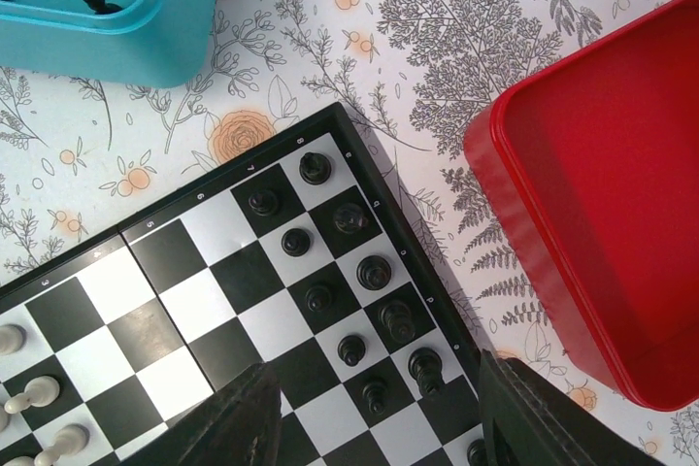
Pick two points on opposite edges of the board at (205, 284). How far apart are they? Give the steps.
Real size ≈ 24.0 cm
Opposite edges: (9, 284), (442, 284)
Size in pixels = 442 - 9 = 433 px
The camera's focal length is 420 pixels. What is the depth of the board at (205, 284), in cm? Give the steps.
Distance = focal length × real size / size in pixels = 420 × 24.0 / 433 = 23.3 cm
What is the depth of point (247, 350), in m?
0.23
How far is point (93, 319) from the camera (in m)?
0.23
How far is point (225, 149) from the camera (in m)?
0.25
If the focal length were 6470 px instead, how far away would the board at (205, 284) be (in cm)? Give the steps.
Distance = focal length × real size / size in pixels = 6470 × 24.0 / 433 = 358.6 cm
